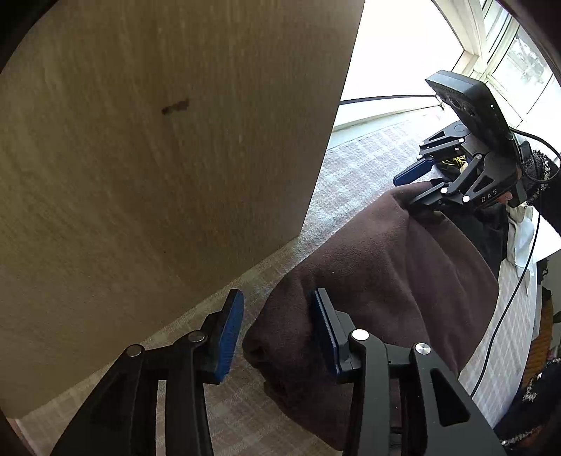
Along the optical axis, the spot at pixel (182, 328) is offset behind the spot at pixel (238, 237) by 2.3cm.
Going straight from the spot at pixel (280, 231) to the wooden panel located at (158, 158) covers 12.1cm.
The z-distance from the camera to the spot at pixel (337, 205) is 23.5cm.
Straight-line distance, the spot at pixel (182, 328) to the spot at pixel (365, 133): 36.8cm.
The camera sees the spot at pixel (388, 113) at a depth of 34.7cm.
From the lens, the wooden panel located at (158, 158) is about 5.4cm away.
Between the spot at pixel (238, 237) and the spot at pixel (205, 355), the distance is 7.5cm.
